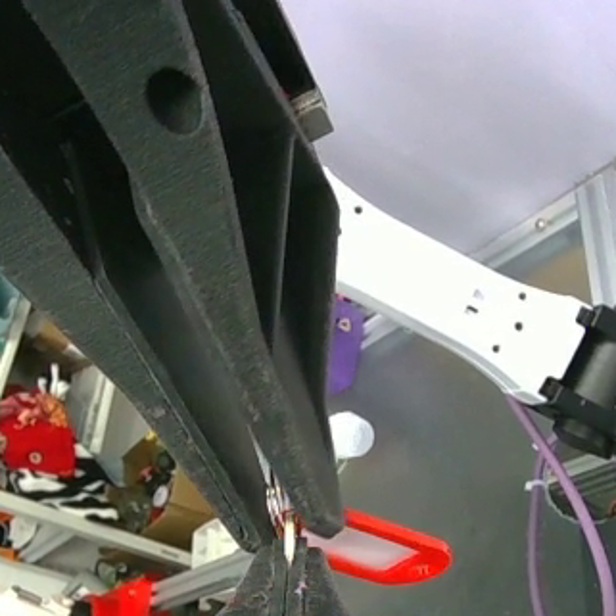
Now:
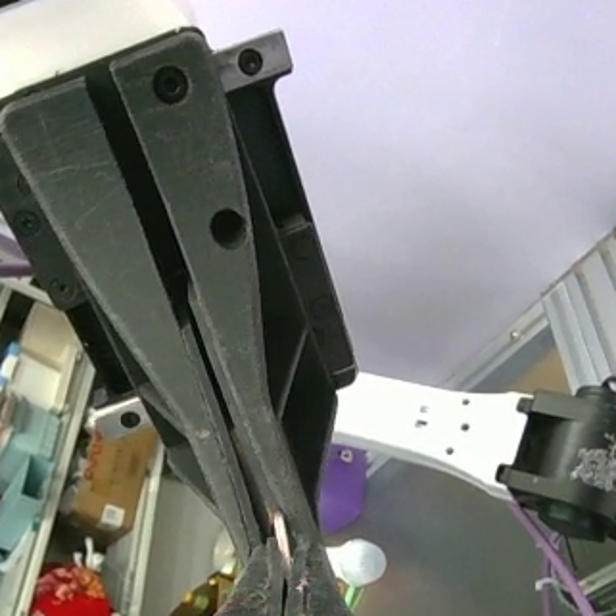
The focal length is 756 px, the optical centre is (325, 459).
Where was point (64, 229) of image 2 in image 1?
moved
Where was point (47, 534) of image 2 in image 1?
[11, 355]
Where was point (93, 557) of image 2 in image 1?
[57, 385]
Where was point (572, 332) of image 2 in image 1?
[603, 232]
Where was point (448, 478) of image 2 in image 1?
[448, 363]
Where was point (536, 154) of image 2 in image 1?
[606, 29]
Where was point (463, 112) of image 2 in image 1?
out of view
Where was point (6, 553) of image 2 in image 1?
out of view
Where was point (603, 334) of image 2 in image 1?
out of view
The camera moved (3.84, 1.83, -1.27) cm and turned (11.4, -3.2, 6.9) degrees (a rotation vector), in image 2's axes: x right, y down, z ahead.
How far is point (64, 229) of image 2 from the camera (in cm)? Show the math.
Same point in image 1: it moved, so can't triangulate
Estimated depth ≈ 16.7 cm
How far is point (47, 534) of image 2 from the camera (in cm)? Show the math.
Same point in image 1: (11, 355)
Lens distortion: small
Corrected for the turn = (11, 355) rotated by (-11.4, 3.2, -6.9) degrees = (59, 541)
Parallax in x = 59 - 47 = 12 px
Pixels from centre = 59 - 325 = -266 px
Depth = (focal length × move right - pixels from centre × move ahead) / parallax = (756 × 3.84 - (-266) × (-1.27)) / 12 = (2903.04 - 337.82) / 12 = 2565.22 / 12 = 213.8 cm
